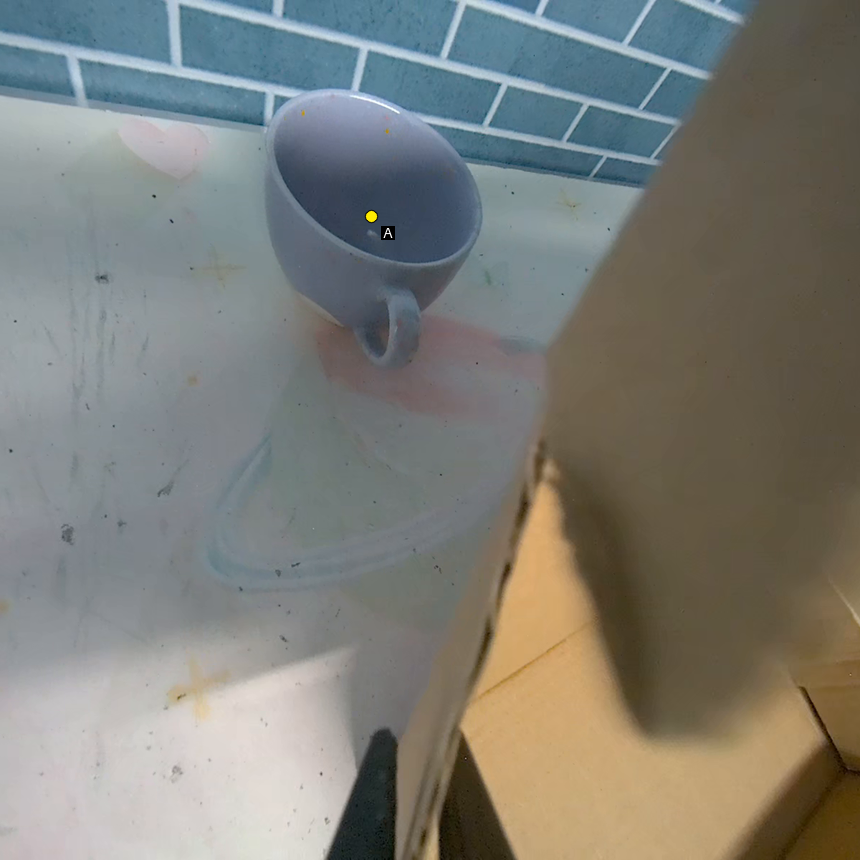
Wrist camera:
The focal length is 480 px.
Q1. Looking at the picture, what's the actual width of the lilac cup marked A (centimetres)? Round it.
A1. around 10 centimetres

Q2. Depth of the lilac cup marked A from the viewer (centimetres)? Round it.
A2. around 32 centimetres

